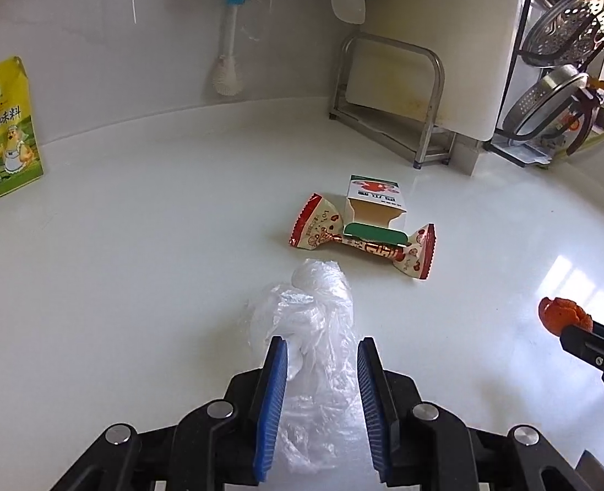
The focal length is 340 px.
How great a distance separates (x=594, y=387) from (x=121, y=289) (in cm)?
39.6

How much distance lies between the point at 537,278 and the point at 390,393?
304mm

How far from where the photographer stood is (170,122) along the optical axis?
1.469 feet

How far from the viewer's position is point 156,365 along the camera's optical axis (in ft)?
0.613

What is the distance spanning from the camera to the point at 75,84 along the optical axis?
0.341m

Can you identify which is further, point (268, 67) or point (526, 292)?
point (268, 67)

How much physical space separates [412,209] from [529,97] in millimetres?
257

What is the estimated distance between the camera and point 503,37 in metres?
0.300

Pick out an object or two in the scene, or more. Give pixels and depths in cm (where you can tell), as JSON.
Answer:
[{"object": "white counter", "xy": [102, 290], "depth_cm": 22.7}, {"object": "cutting board", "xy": [394, 97], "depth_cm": 45.8}, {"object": "crumpled clear plastic bag", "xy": [309, 323]}]

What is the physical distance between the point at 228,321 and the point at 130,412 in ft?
0.298

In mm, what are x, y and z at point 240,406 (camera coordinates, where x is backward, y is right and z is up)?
(-81, -17, -42)

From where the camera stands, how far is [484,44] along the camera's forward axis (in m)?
0.321

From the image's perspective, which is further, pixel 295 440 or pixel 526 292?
pixel 526 292

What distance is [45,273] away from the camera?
23.2 cm

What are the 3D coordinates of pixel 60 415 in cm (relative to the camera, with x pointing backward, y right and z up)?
(-14.6, -14.8, -9.9)

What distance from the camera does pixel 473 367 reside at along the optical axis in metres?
0.204

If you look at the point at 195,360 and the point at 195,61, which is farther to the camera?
the point at 195,61

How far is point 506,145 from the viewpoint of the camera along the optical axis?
0.456 m
